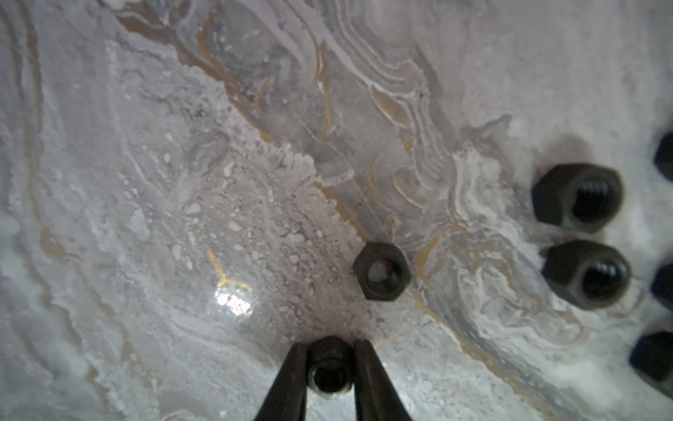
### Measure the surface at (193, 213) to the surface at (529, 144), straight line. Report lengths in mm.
122 millimeters

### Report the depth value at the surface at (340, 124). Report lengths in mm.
81 millimeters

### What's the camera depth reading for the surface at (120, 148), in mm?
80 millimeters

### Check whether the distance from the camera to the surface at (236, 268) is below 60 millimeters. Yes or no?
No

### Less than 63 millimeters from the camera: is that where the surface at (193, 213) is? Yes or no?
No

